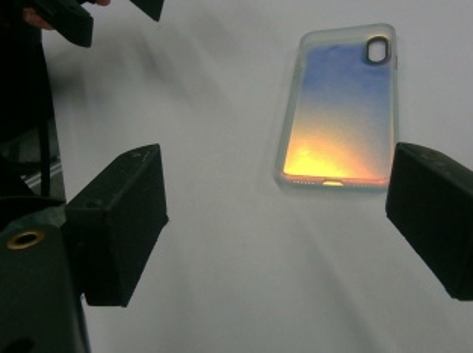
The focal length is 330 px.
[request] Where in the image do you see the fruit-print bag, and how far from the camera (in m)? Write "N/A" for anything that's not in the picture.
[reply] N/A
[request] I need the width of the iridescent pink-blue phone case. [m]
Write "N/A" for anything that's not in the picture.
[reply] 0.076
